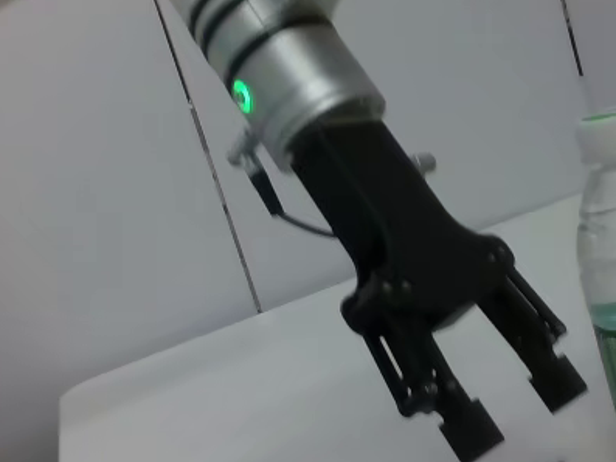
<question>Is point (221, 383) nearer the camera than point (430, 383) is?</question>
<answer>No</answer>
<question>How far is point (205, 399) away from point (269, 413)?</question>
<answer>87 mm</answer>
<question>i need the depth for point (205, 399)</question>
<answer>756 mm</answer>
